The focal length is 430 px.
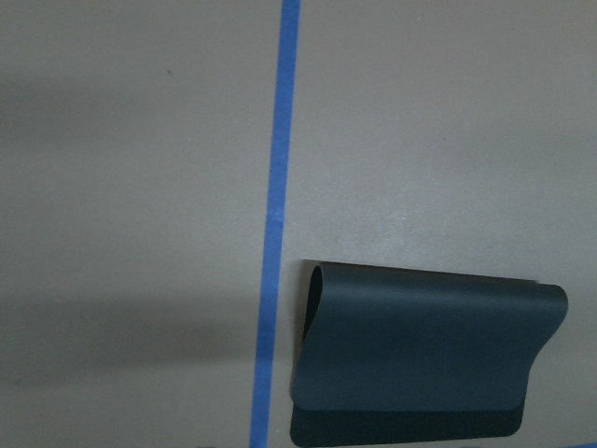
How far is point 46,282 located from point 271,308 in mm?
119

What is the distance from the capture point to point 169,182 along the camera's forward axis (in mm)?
230

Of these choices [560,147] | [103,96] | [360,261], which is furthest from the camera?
[560,147]

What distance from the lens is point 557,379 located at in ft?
1.033

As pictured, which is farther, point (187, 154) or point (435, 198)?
point (435, 198)

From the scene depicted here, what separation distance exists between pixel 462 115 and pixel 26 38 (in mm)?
246

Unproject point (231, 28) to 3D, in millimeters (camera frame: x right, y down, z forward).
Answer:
(-36, -105, 234)

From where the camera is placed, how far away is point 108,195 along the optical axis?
22.2cm

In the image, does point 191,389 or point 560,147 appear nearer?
point 191,389

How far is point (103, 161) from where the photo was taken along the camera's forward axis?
0.220 meters

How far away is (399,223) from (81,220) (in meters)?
0.180

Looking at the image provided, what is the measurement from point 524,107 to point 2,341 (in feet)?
1.104

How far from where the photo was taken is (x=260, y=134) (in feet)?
0.793

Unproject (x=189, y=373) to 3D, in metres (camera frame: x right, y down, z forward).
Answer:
(-0.061, 0.085, 0.241)

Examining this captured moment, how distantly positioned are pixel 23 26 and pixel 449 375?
306 millimetres

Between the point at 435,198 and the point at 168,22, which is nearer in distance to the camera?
the point at 168,22

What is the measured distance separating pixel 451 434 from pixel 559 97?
240 millimetres

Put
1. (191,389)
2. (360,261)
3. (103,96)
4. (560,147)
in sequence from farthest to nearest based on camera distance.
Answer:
1. (560,147)
2. (360,261)
3. (191,389)
4. (103,96)

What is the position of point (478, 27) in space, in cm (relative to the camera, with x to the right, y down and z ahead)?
(11.4, -12.4, 27.4)

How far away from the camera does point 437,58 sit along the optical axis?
267mm

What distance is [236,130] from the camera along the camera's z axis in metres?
0.238

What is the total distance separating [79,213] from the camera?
219 mm

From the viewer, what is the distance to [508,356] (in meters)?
0.282
